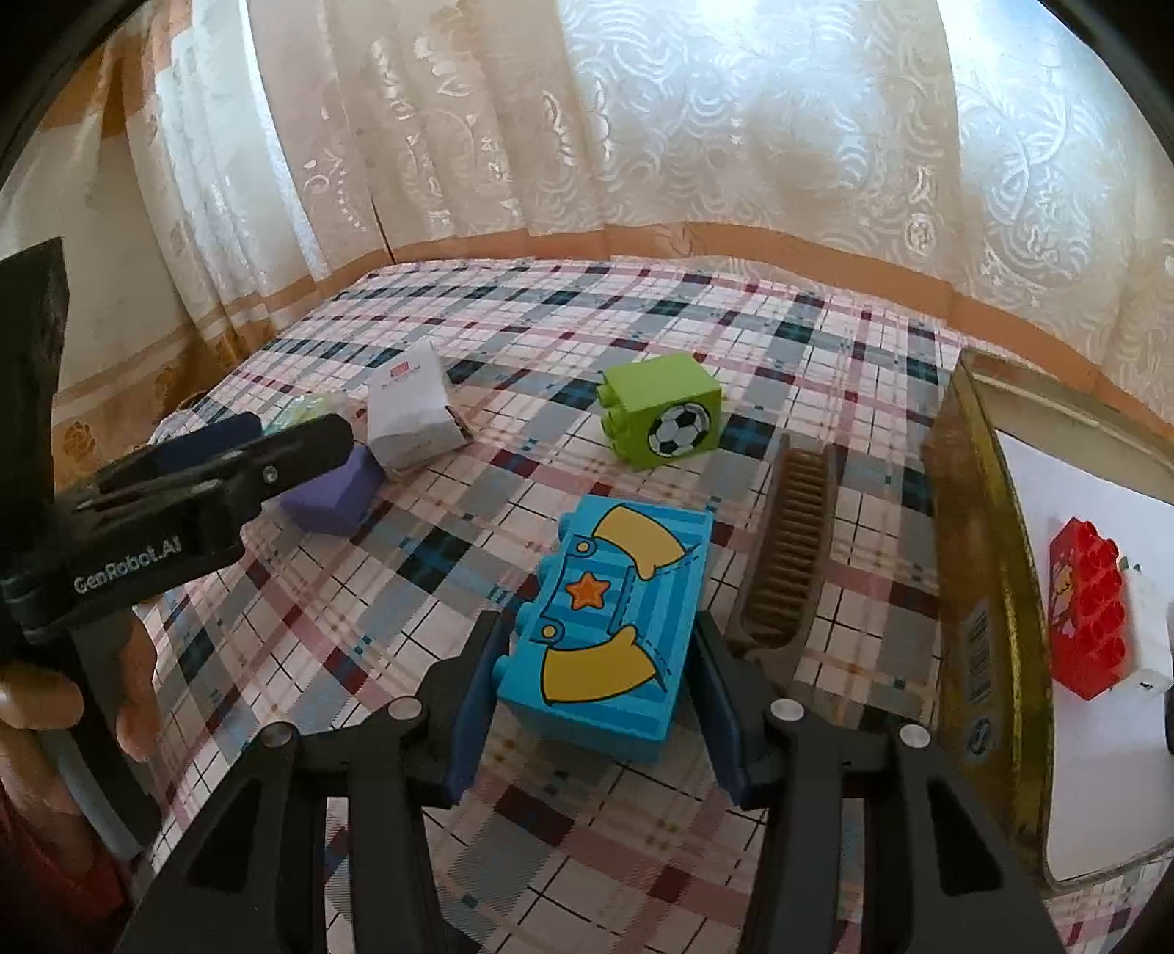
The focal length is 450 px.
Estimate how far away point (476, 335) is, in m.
0.286
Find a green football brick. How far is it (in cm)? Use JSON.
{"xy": [661, 419], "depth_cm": 16.4}
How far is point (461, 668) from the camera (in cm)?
9.0
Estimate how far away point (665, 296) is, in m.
0.289
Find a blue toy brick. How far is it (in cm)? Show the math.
Position in the image: (624, 558)
Opposite edges: (524, 604), (688, 642)
Apparent size = √((688 − 524)² + (642 − 604)²) = 168 px
True size ≈ 4.0 cm
Distance from the camera = focal length × true size / apparent size = 450 × 4.0 / 168 = 10.7 cm
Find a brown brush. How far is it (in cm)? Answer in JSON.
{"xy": [789, 558], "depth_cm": 12.7}
